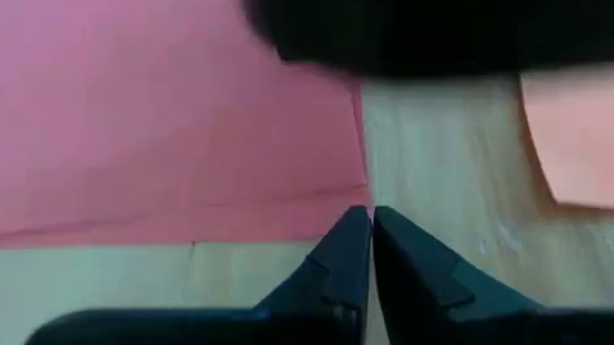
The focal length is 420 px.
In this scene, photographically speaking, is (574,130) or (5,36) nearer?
(574,130)

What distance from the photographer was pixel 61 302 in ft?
0.379

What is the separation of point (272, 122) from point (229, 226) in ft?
0.120

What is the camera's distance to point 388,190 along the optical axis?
122 millimetres

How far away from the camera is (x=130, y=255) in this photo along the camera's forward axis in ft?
0.391

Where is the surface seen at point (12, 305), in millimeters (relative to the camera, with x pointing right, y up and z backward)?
(-78, -35, -116)

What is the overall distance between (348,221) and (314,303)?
0.036 m

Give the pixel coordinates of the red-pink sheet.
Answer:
(114, 73)

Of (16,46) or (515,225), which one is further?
(16,46)

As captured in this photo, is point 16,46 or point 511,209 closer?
point 511,209

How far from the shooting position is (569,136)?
126mm

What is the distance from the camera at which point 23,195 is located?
0.131 m

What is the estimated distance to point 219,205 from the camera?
0.409ft

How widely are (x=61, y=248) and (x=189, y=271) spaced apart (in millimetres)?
38

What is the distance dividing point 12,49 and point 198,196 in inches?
3.71

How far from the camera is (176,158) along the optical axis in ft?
0.438

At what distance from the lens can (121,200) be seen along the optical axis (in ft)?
0.420

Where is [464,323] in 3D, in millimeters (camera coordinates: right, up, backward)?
(20, -19, -51)
